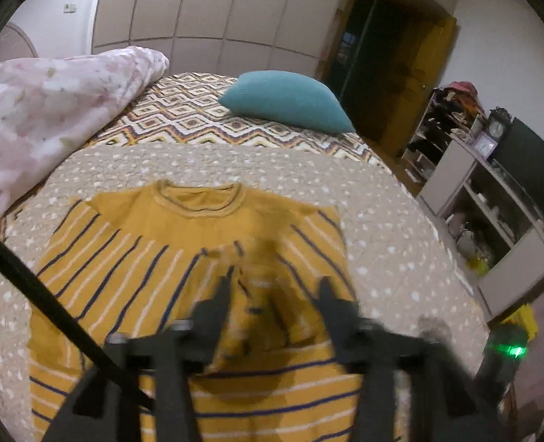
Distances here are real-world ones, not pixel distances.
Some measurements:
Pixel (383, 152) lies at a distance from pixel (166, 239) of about 106.7 inches.
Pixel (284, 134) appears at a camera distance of 23.5 inches.
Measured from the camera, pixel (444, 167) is 51.5 inches away.
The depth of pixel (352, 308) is 3.5 inches.
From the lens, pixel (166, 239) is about 10.2 inches away.
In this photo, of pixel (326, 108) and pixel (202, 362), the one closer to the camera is pixel (202, 362).
